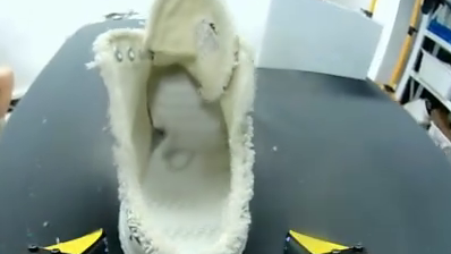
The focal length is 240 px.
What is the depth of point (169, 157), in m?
0.182
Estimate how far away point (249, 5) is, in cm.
35.4
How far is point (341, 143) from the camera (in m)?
0.237
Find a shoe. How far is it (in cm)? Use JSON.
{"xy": [162, 158], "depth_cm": 18.1}
